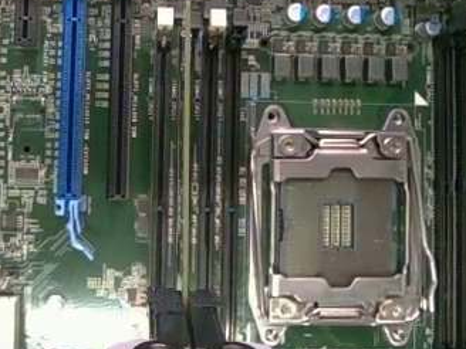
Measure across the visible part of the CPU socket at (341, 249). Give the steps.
True span ≈ 8.3 cm
Edges: (340, 323), (343, 130)
Span in pixels = sqrt((343 - 340)^2 + (323 - 130)^2) = 193 px
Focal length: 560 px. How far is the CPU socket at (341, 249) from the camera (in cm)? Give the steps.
Depth = focal length * true span / span in pixels = 560 * 8.3 / 193 = 24.1 cm
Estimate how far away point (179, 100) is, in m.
0.244
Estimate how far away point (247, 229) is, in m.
0.241
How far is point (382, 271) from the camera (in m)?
0.241
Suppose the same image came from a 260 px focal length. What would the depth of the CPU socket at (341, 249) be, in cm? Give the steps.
Depth = focal length * true span / span in pixels = 260 * 8.3 / 193 = 11.2 cm
